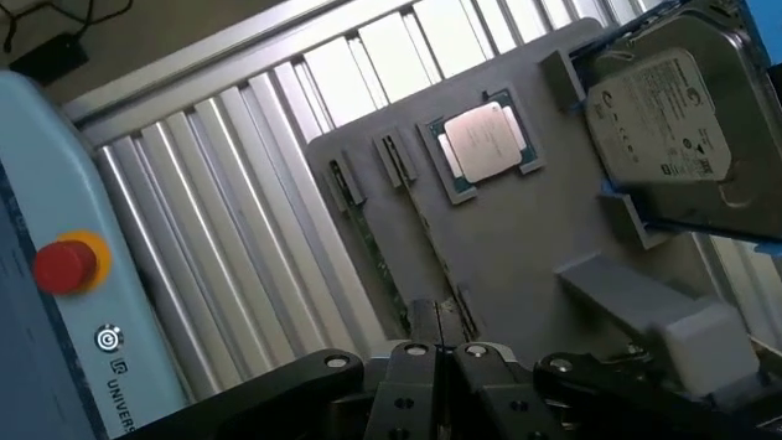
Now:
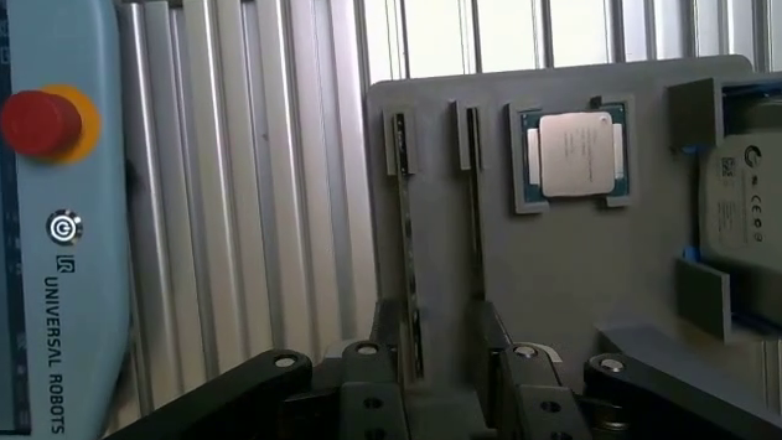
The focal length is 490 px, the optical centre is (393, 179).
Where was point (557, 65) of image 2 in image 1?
[446, 76]
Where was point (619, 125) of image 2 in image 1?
[508, 108]
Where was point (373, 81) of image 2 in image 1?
[308, 140]
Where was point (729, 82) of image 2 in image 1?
[576, 46]
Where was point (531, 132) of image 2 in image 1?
[441, 137]
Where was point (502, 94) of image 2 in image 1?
[411, 115]
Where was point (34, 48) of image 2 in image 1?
[41, 211]
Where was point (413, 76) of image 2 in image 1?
[338, 125]
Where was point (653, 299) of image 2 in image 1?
[592, 233]
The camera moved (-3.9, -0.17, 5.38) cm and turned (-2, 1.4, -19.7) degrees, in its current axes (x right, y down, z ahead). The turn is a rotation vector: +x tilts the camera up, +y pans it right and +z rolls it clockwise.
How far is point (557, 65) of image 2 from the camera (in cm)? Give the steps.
Match in image 1: (446, 76)
Lens distortion: small
Corrected for the turn = (446, 76) rotated by (2, -1.4, 19.7) degrees = (469, 81)
Shift in x = 469 - 557 = -88 px
Pixels from centre = 469 - 393 = 76 px
Depth = (focal length * move right - pixels from centre * move ahead) / shift = (490 * (-3.9) - 76 * 5.38) / (-88) = (-1911 - 408.88) / (-88) = -2319.88 / (-88) = 26.4 cm
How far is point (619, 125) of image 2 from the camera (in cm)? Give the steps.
Match in image 1: (508, 108)
Lens distortion: small
Corrected for the turn = (508, 108) rotated by (2, -1.4, 19.7) degrees = (516, 132)
Shift in x = 516 - 619 = -103 px
Pixels from centre = 516 - 393 = 123 px
Depth = (focal length * move right - pixels from centre * move ahead) / shift = (490 * (-3.9) - 123 * 5.38) / (-103) = (-1911 - 661.74) / (-103) = -2572.74 / (-103) = 25.0 cm
